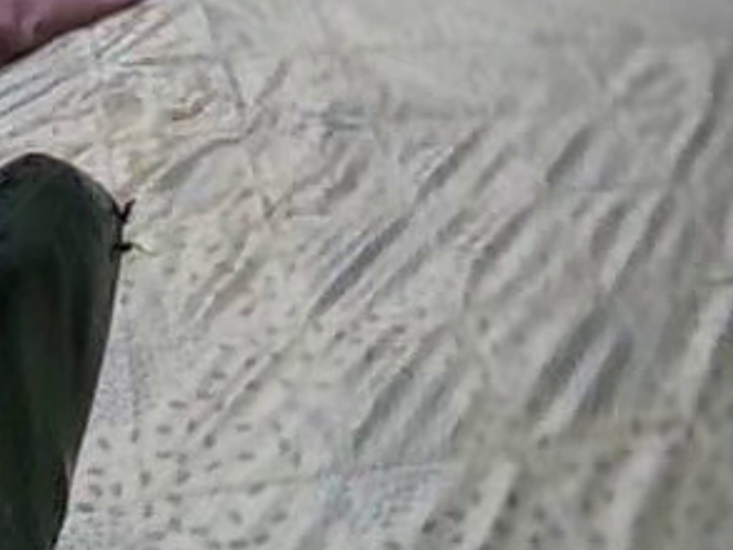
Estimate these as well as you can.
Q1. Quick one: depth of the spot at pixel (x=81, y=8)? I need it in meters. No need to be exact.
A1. 0.79

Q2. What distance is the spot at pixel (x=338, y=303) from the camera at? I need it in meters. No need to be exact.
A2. 0.61

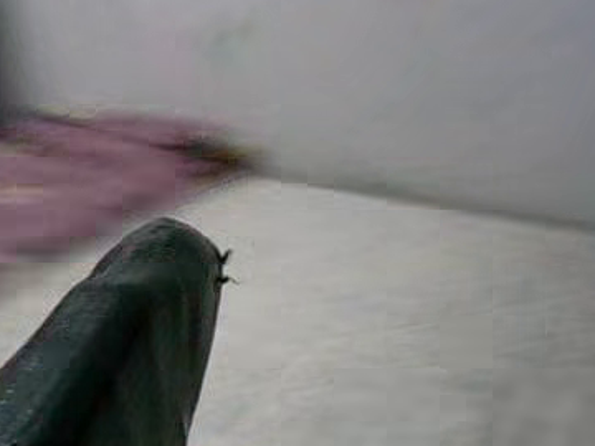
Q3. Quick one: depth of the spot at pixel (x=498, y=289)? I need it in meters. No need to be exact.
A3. 0.94

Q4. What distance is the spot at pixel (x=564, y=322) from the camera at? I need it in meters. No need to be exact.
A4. 0.86

